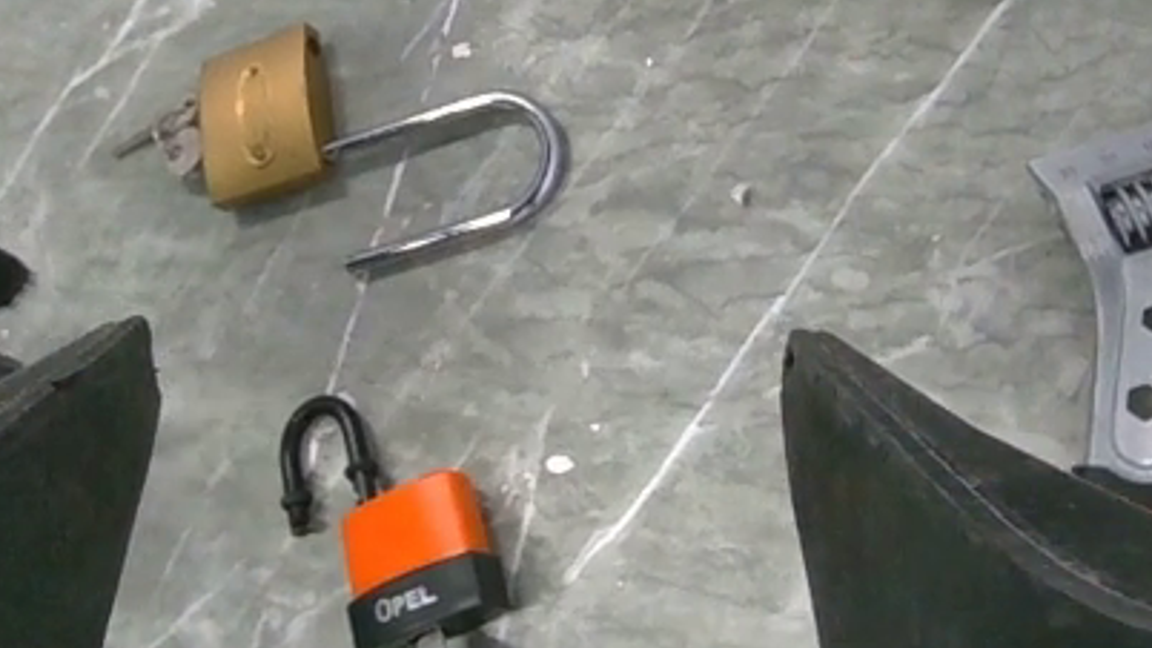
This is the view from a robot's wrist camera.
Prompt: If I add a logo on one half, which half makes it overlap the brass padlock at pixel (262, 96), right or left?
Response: left

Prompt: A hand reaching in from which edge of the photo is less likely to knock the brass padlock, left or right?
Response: right

